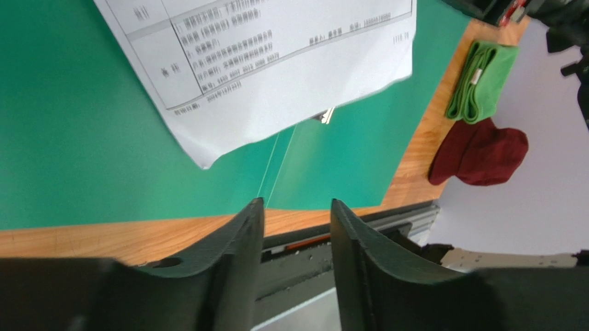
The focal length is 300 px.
Say how far the tool tip is from the folder @ (x=69, y=138). Use m.
0.146 meters
